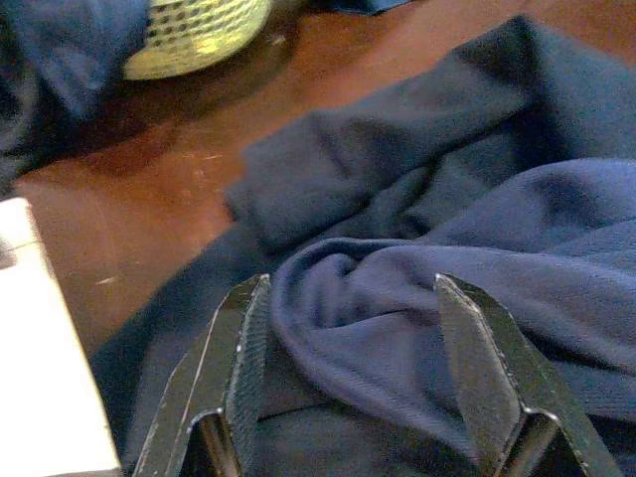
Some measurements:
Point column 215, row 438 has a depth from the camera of 6.5 cm.
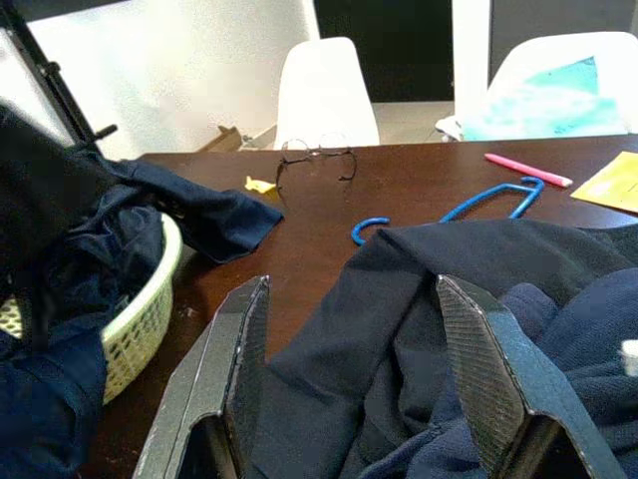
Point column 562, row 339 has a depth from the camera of 20.7 cm.
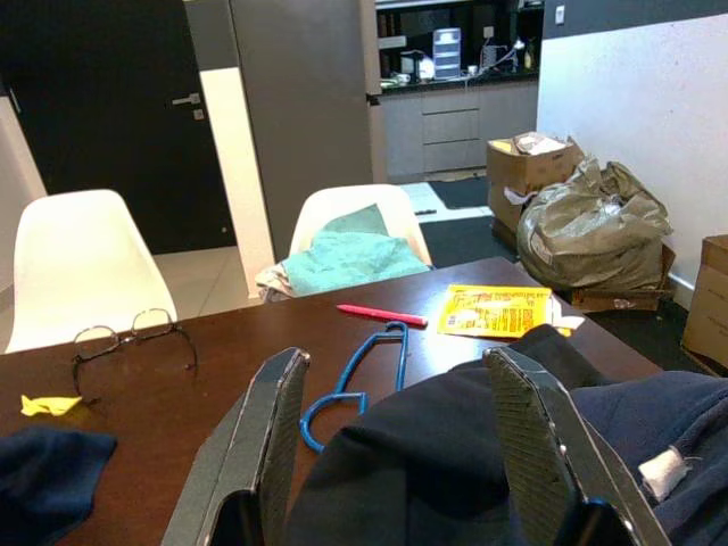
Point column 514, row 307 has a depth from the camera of 59.4 cm.
